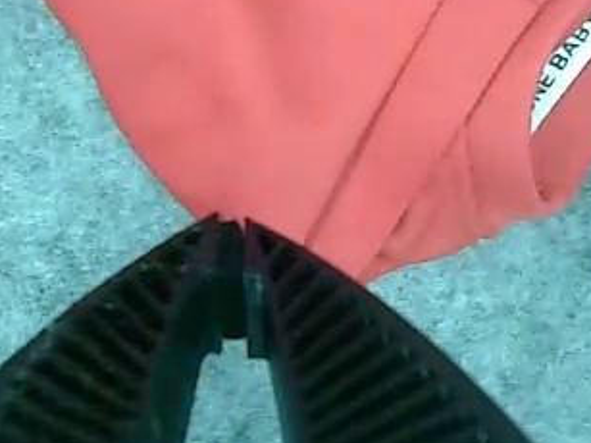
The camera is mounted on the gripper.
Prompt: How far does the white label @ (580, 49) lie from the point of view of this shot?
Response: 19 centimeters

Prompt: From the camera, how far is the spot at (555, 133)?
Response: 20 centimeters

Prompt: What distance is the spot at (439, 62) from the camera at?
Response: 19 centimeters

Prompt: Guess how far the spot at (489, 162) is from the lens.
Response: 20 centimeters

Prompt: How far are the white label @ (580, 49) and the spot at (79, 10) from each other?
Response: 11 centimeters

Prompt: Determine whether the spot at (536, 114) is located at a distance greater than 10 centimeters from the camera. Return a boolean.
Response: true

